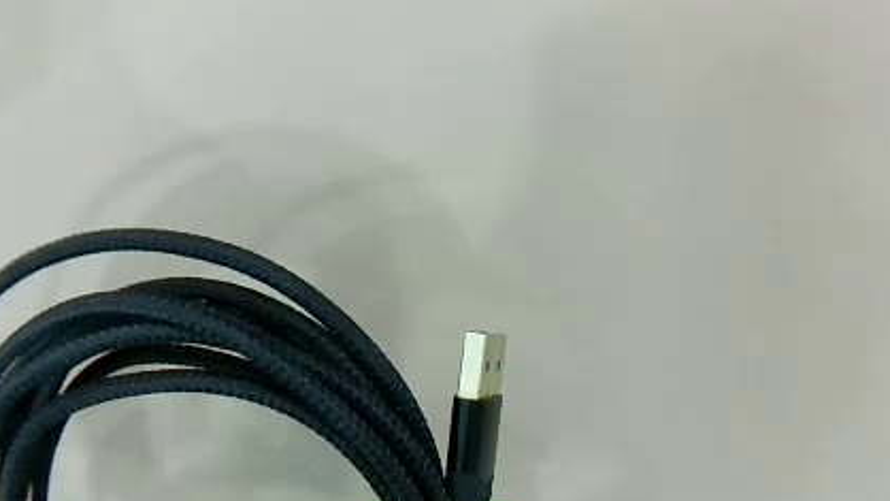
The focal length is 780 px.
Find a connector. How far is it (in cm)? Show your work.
Location: (482, 348)
Edges: (478, 398), (485, 333)
Size in the image = √((485 − 478)² + (398 − 333)²) = 65 px
Physical size ≈ 1.2 cm
Distance = focal length × physical size / size in the image = 780 × 1.2 / 65 = 14.4 cm
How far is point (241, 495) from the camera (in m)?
0.19
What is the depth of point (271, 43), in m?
0.17
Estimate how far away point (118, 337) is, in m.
0.14
